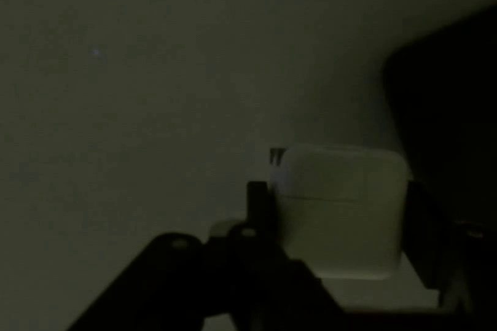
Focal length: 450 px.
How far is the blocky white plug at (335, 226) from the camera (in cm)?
15.0
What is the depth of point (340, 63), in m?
0.187
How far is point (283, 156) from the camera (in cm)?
14.8
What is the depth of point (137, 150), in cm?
17.5
